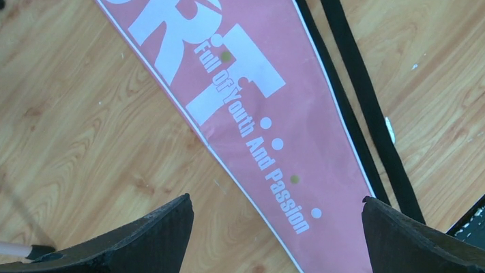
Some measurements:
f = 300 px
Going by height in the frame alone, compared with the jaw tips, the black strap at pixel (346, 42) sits higher.
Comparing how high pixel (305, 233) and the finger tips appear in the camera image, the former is lower.
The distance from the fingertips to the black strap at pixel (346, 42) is 9 in.
